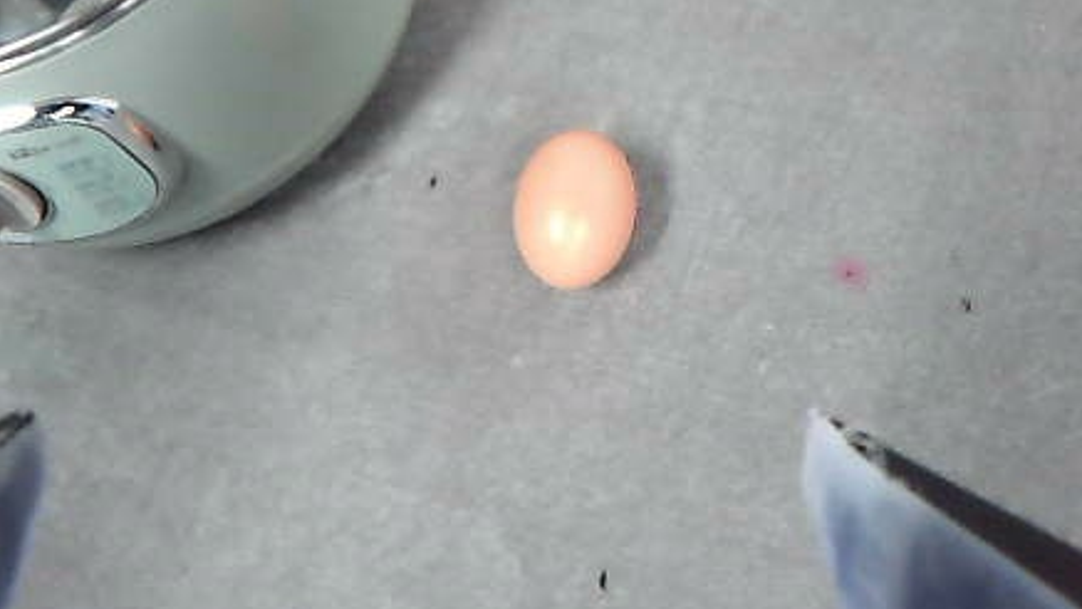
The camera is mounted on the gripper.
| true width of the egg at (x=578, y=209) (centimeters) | 4 |
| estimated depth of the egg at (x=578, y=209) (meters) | 0.38 |
